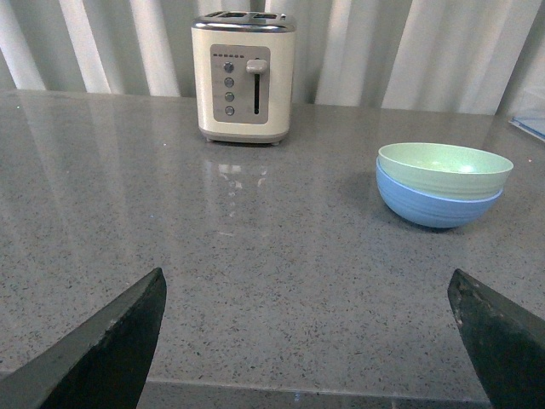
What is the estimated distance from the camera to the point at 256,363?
236 mm

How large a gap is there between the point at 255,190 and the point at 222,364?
0.802 feet

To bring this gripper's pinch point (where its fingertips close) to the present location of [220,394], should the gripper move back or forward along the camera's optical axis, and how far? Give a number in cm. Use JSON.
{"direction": "forward", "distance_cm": 11.8}

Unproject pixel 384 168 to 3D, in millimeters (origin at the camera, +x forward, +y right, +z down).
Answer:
(371, 122, -45)

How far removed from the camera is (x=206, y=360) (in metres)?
0.236

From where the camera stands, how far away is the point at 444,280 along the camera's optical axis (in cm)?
31.2

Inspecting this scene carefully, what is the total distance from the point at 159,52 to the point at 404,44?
527 millimetres

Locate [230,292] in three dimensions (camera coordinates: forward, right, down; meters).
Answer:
(0.290, -0.036, 0.071)

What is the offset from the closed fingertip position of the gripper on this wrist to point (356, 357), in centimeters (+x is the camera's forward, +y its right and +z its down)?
(14.0, 5.1, 8.4)

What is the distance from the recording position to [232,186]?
0.447 m

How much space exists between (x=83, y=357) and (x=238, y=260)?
0.261 metres

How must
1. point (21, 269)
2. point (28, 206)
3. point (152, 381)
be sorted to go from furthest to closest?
point (28, 206) > point (21, 269) > point (152, 381)

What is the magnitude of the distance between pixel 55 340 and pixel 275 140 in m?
0.401

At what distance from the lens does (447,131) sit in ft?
2.229

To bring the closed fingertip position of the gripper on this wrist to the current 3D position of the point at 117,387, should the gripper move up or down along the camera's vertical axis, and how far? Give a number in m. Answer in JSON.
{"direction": "down", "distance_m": 0.018}

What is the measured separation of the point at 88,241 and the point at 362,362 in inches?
11.01

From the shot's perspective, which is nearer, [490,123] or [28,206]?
[28,206]

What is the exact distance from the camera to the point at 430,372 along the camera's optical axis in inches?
9.22

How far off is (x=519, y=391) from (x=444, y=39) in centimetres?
82.0

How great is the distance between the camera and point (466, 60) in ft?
2.444

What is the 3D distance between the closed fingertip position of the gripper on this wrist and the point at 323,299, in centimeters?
19.6

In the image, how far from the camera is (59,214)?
0.379 m

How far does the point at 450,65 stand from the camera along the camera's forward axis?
734mm

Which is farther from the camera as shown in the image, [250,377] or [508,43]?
[508,43]

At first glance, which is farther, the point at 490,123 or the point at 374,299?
the point at 490,123

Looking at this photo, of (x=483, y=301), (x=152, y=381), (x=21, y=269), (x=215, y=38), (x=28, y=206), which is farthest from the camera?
(x=215, y=38)

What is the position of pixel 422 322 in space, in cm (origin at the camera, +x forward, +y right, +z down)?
(27.0, 12.1, 9.0)
